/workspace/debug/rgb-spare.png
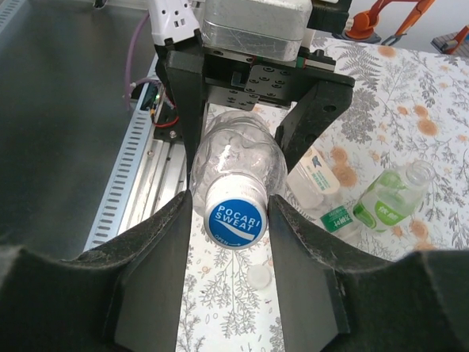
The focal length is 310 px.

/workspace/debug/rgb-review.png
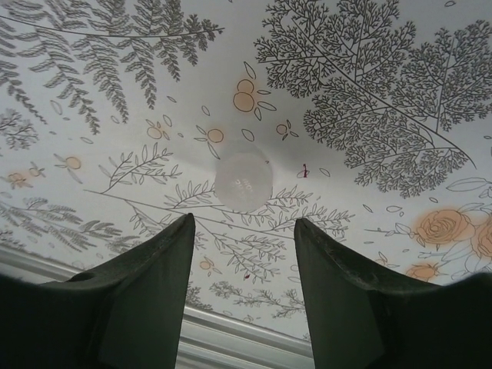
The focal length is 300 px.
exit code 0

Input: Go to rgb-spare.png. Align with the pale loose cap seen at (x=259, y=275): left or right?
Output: right
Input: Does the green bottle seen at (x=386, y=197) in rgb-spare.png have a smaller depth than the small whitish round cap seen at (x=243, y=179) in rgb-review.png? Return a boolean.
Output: false
